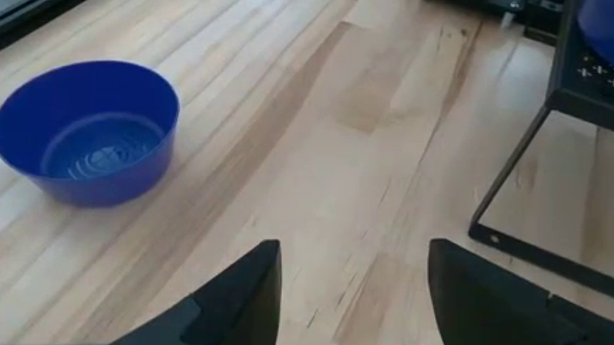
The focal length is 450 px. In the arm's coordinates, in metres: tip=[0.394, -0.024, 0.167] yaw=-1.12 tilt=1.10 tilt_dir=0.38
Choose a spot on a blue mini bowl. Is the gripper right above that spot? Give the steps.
Blue mini bowl: at (88, 131)
Spot straight below the gripper: below the image
Error right in the image ≈ -0.175 m
Error up in the image ≈ 0.210 m
Image right, in the arm's axes = (cos(yaw), sin(yaw)) = (cos(-1.12), sin(-1.12)) = (0.436, -0.900)
Image up, in the arm's axes = (-sin(yaw), cos(yaw)) = (0.900, 0.436)
Move = error right × image right + error up × image up = -0.175 × (0.436, -0.900) + 0.210 × (0.900, 0.436) = (0.113, 0.249) m
New position = tip + move = (0.394, -0.024) + (0.113, 0.249) = (0.507, 0.225) m
Length of the move = √(0.113² + 0.249²) = 0.273 m
Lined up (within 0.02 m)? 0.273 ≥ 0.02, so no
